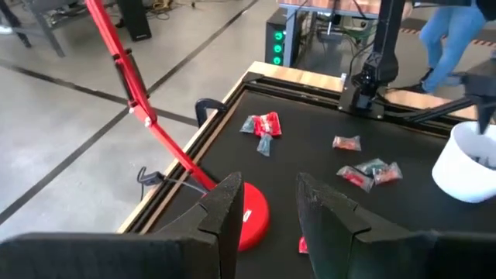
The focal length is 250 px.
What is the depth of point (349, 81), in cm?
82.0
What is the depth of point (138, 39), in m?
3.146
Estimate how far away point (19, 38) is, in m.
3.106
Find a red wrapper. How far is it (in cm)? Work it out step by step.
Pixel: (267, 125)
Edge pixels: (255, 125), (279, 123)
Size in pixels = sqrt((279 - 255)^2 + (125 - 123)^2) = 24 px
Actual size: about 6.6 cm
Distance = focal length * actual size / size in pixels = 250 * 6.6 / 24 = 68.8 cm
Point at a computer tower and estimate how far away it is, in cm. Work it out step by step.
Pixel: (136, 19)
Edge pixels: (124, 22), (146, 14)
Size in pixels = sqrt((146 - 124)^2 + (22 - 14)^2) = 23 px
Actual size: about 26.7 cm
Distance = focal length * actual size / size in pixels = 250 * 26.7 / 23 = 290.2 cm
